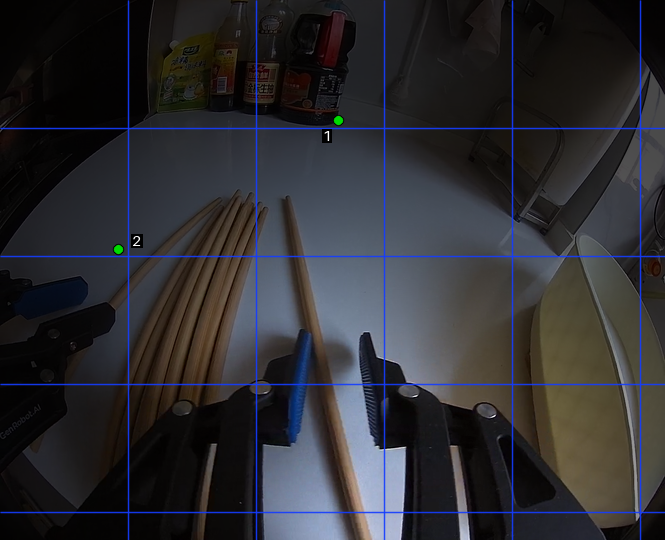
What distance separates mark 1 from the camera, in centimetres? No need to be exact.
39 cm

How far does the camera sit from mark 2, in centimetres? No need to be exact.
14 cm

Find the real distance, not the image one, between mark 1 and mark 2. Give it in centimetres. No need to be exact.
40 cm

